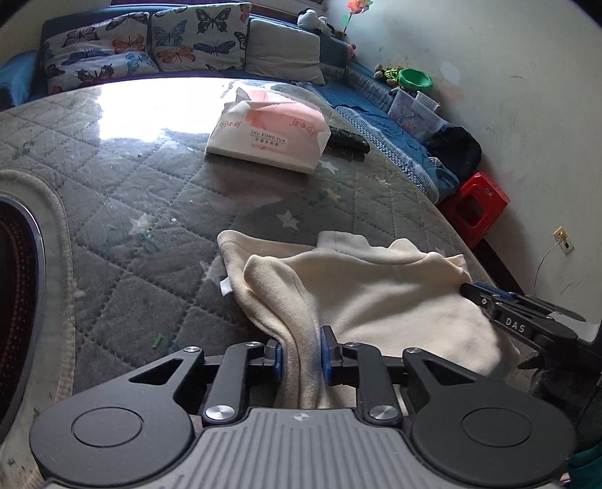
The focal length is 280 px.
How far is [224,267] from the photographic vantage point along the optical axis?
0.197 metres

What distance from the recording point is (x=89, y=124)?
227 mm

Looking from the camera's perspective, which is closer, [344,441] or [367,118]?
[344,441]

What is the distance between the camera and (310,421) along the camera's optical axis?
0.190 feet

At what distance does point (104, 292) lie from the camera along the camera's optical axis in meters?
0.147

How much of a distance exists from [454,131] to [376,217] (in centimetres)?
176.1

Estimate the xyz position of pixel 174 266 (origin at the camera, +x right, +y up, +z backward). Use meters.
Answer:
(-0.089, -0.002, -0.181)

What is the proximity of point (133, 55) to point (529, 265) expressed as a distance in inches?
109.87

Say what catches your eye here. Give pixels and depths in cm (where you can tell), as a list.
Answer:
- quilted grey table (151, 211): 19.8 cm
- black remote (348, 141): 38.7 cm
- cream garment (376, 297): 20.0 cm
- small white tag (226, 289)
- pink-and-white tissue pack (269, 134): 26.0 cm

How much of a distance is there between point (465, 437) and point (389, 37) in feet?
8.874

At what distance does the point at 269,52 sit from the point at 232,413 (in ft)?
6.652

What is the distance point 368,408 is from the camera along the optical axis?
2.47 inches

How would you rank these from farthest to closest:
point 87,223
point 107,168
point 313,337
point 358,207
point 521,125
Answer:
point 521,125
point 358,207
point 107,168
point 87,223
point 313,337

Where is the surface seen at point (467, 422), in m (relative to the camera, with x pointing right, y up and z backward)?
(0.040, -0.038, -0.050)

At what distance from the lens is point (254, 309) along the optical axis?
0.474 ft

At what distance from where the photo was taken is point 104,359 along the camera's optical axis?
0.125 metres

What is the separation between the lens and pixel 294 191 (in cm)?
28.1

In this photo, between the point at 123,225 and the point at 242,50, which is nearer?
the point at 123,225
